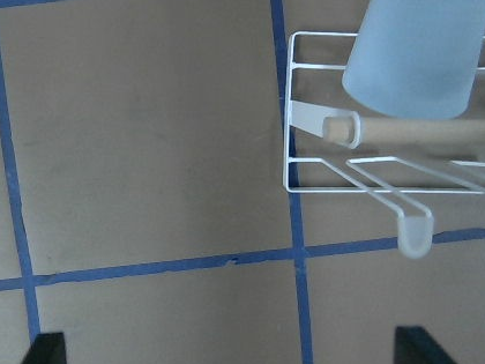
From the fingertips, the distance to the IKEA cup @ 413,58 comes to 8.2 inches.
